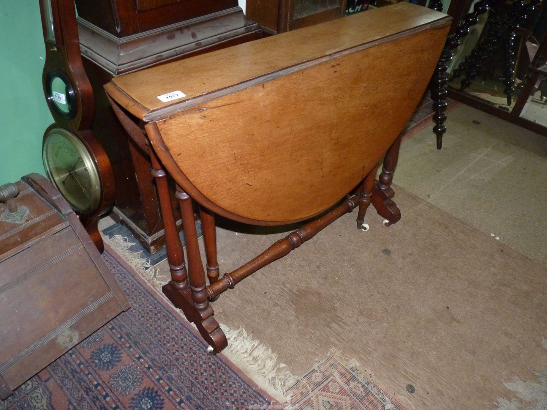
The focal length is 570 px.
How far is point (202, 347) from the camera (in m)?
1.27
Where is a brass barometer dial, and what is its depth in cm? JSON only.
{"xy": [71, 169], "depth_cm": 131.6}
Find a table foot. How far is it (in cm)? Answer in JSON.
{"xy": [197, 317], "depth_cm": 126.4}
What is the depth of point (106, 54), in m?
1.18
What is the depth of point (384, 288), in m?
1.42
